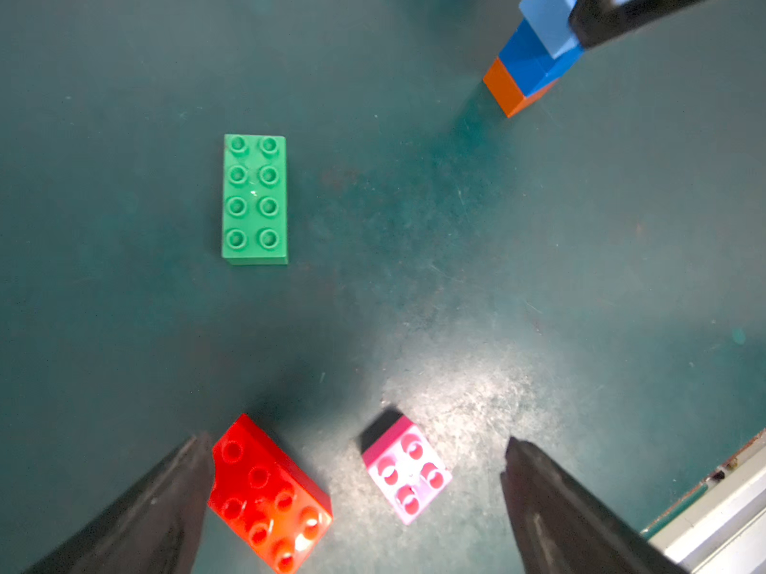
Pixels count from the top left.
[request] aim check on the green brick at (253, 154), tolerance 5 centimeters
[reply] no
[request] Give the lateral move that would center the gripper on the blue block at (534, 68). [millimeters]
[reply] Best guess: 101 millimeters right.
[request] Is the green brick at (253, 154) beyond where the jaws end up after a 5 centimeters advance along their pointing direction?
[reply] yes
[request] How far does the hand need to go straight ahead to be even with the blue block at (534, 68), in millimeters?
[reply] 154 millimeters in the pointing direction.
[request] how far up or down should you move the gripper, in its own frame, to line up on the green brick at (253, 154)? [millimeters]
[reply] Move the gripper 67 millimeters up.
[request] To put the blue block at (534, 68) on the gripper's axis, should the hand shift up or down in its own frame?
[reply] You'd move up.
